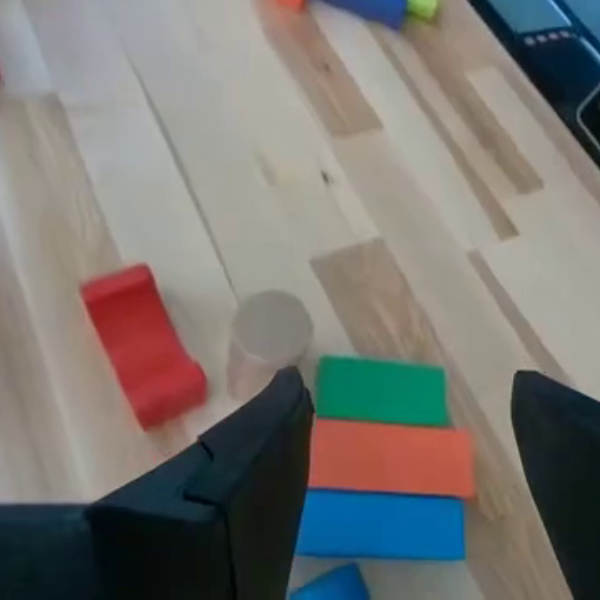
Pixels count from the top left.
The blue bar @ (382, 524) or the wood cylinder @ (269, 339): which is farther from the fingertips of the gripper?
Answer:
the blue bar
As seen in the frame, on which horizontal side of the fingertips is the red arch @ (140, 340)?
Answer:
left
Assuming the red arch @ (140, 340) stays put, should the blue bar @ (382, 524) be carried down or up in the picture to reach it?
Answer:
up
